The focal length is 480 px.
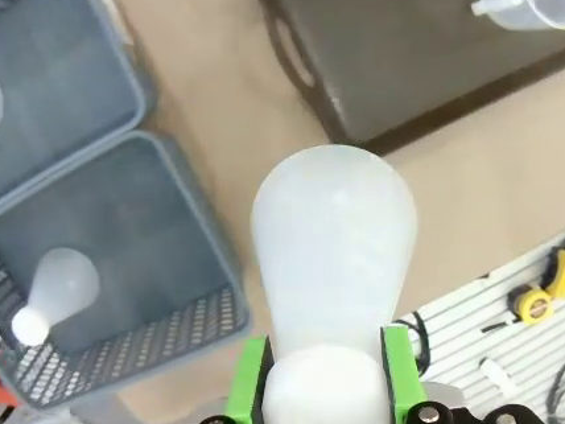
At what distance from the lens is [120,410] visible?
165.6cm

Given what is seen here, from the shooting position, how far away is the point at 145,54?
50.4 centimetres

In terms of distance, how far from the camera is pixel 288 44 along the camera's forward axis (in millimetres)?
507

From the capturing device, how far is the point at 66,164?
0.405 meters

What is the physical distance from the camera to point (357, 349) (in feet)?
0.444

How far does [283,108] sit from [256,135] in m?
0.042

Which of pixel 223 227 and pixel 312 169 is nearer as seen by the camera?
pixel 312 169

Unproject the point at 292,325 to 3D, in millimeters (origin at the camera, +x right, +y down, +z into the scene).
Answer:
(3, 36, 149)

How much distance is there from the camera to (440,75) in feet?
1.720

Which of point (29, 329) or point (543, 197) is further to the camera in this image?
point (543, 197)

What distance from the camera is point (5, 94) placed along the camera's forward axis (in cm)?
49.4

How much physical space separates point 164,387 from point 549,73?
0.651m

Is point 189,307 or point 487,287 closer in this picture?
point 189,307

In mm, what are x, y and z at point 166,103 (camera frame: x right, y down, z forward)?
(-130, -123, 522)

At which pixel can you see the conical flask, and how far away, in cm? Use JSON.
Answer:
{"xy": [334, 238], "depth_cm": 17.7}

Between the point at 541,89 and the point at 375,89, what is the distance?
0.739 ft

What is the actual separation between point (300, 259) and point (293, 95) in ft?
1.263

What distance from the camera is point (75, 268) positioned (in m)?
0.526
